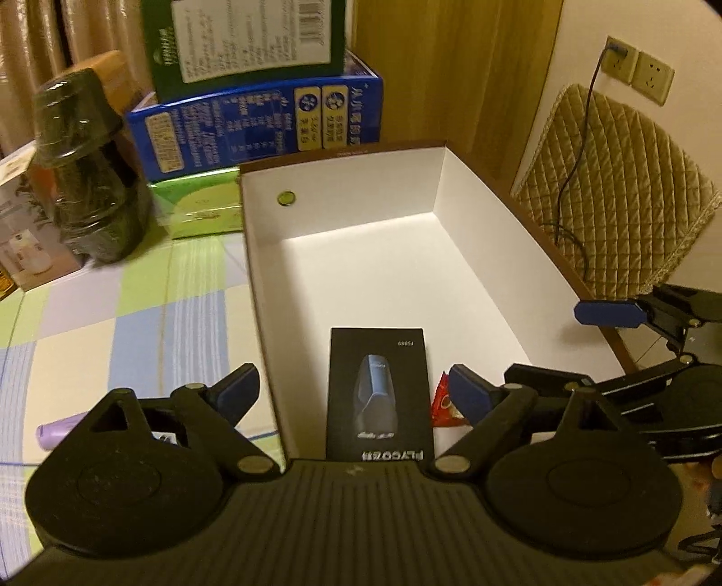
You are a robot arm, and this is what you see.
I need to know which of the black shaver carton at x=379, y=392 and the quilted chair at x=618, y=193 is farther from the camera. -> The quilted chair.
I need to know which of the white open box at x=455, y=216 and the point at x=262, y=440 is farther from the camera. -> The white open box at x=455, y=216.
I need to know which of the point at x=462, y=239 and the point at x=508, y=415 is farther from the camera. -> The point at x=462, y=239.
I need to know which of the point at x=360, y=125 and the point at x=376, y=63 is farther from the camera. -> The point at x=376, y=63.
I need to know which of the point at x=386, y=457 and the dark green bottle at x=86, y=180 is farther from the camera. -> The dark green bottle at x=86, y=180.
Give me the depth of the point at x=235, y=441. Use m. -> 0.069 meters.
In three-dimensional space, how far apart are the quilted chair at x=618, y=193 and the black shaver carton at x=379, y=392, in m? -> 0.621 meters.
